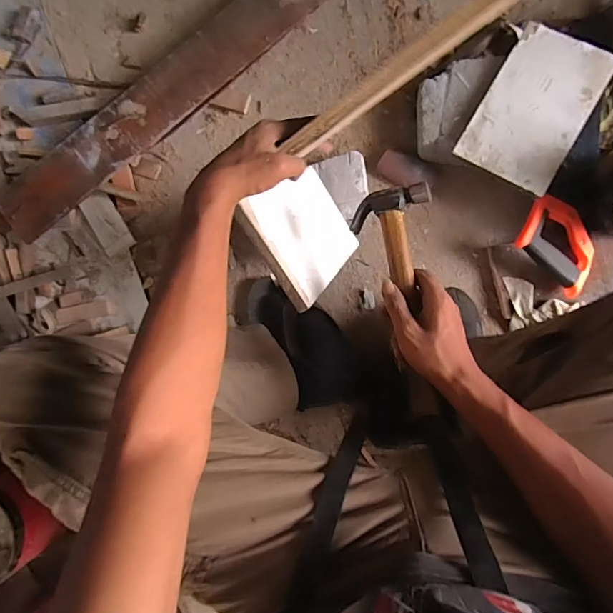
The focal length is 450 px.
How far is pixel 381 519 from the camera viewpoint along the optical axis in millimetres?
424

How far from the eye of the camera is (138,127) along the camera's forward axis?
0.779 metres

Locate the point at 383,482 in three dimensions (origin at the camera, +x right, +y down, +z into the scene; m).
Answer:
(0.075, 0.169, 0.449)

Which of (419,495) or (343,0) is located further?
(343,0)

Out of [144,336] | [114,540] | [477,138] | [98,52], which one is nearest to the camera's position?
[114,540]

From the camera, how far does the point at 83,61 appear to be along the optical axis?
2.817 feet

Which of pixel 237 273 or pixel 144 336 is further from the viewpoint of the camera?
pixel 237 273

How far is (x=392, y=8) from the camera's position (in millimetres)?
785

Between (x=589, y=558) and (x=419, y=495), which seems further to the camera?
(x=419, y=495)

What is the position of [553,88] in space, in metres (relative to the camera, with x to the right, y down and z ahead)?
(0.379, -0.337, 0.663)

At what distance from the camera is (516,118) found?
0.671 m

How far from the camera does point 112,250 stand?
81.8 centimetres

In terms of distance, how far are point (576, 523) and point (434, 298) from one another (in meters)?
0.218

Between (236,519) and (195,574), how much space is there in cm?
6.0

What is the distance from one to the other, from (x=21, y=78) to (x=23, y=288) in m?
0.421

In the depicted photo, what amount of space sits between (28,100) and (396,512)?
96.4 cm

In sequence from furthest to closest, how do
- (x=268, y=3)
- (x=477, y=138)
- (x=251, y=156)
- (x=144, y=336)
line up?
(x=268, y=3), (x=477, y=138), (x=251, y=156), (x=144, y=336)

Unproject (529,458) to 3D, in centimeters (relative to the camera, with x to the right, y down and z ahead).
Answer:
(19.2, 12.8, 39.5)

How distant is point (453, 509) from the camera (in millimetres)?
406

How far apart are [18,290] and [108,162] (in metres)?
0.287

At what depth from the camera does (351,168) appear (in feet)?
2.358

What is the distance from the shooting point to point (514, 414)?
1.344 ft

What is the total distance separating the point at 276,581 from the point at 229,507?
87mm
